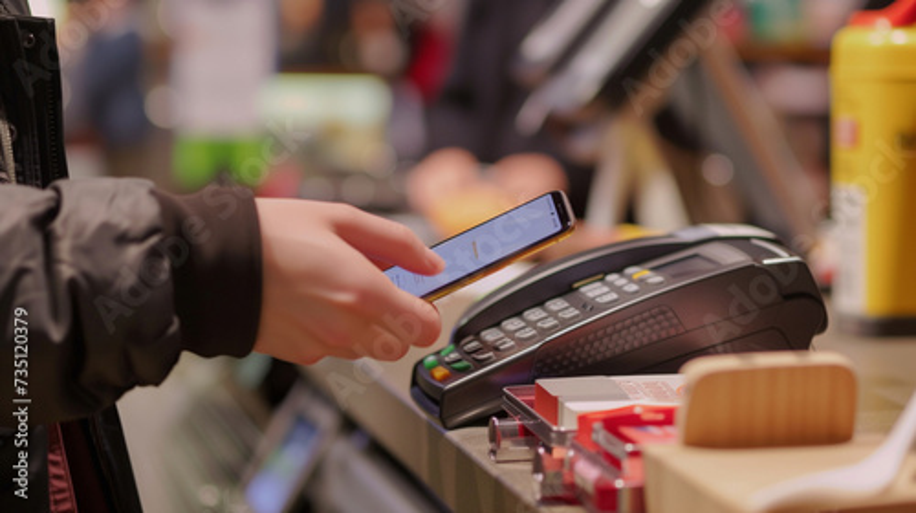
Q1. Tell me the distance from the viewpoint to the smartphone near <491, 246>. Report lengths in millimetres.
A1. around 815 mm

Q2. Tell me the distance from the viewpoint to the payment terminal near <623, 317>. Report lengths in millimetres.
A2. around 845 mm

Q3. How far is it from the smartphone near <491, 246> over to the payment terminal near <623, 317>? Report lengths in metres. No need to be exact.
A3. around 0.08 m

